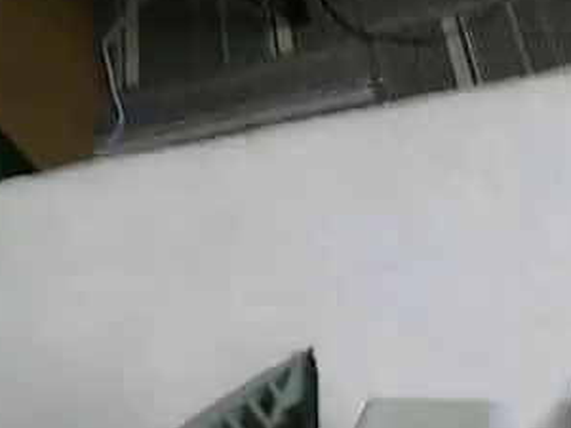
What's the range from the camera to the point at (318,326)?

0.210 m

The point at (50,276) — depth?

0.240 m

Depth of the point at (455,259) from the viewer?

0.207 m

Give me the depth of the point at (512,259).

0.203 m

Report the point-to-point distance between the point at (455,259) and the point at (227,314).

0.059 m

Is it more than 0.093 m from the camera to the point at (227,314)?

yes

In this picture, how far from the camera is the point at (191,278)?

0.226 m

